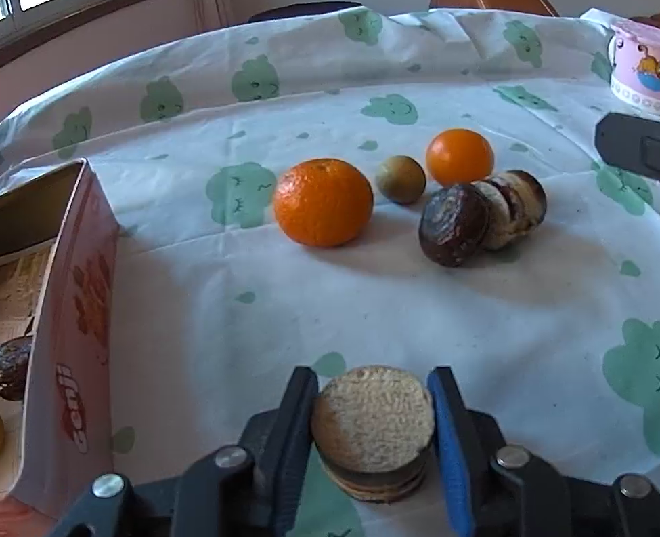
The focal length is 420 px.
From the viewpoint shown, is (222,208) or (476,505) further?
(222,208)

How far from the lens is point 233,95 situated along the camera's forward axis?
1.171 feet

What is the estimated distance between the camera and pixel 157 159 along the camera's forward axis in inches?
11.51

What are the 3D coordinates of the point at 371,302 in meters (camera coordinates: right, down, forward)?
(0.017, 0.014, 0.171)

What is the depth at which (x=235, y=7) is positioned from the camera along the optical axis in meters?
2.13

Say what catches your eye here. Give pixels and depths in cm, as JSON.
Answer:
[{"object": "pink tin", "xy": [72, 327], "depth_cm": 13.9}, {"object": "small green-brown fruit", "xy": [401, 179], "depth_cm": 21.0}]

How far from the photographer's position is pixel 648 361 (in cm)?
12.9

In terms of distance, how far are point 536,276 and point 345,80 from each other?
0.27 meters

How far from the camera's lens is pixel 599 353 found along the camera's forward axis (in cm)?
13.7

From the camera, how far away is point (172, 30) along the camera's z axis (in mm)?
1769

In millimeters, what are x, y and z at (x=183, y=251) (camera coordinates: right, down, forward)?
(-77, -9, 208)

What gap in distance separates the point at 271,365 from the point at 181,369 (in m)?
0.04

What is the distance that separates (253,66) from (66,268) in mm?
280

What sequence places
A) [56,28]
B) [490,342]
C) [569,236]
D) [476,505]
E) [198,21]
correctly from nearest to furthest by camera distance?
[476,505] < [490,342] < [569,236] < [56,28] < [198,21]

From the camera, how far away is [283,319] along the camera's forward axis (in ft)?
0.55

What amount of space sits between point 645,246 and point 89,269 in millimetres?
284

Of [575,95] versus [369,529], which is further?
[575,95]

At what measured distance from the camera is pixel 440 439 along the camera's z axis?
0.308 feet
